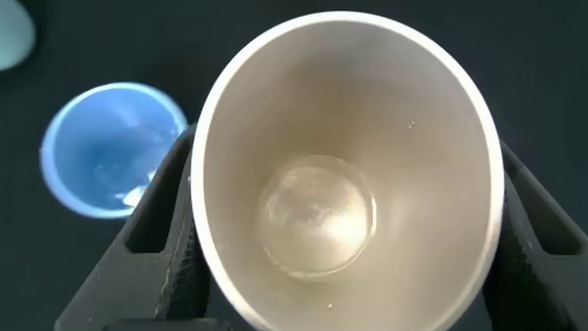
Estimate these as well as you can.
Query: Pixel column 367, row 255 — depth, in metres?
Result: 0.128 metres.
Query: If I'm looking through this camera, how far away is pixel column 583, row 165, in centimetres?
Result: 33.9 centimetres.
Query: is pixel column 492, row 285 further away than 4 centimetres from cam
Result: Yes.
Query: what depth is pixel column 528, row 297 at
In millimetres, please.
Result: 76 millimetres.
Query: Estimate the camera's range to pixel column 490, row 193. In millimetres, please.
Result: 84 millimetres.
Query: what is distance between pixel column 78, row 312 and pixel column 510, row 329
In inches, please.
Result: 3.4 inches.
